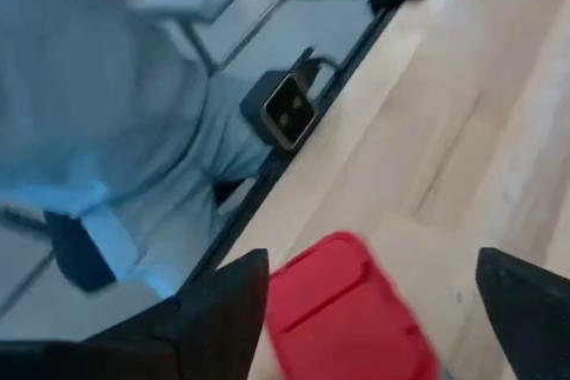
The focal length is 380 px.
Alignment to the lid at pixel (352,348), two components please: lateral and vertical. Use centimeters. 0.5 centimeters to the left and 3.0 centimeters down
